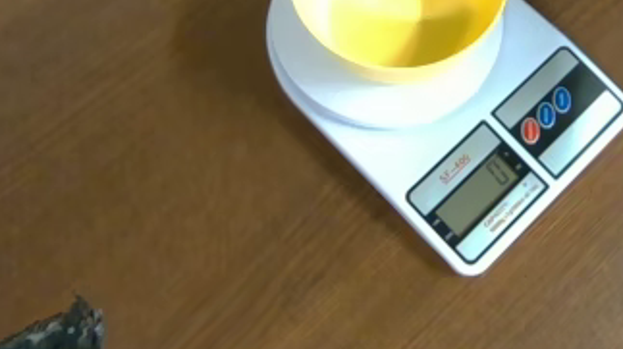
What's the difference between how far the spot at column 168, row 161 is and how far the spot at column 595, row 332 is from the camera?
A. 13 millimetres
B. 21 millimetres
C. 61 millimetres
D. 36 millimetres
C

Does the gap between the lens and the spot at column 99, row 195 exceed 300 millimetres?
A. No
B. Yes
B

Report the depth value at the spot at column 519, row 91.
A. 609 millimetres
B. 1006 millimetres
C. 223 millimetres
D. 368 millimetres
D

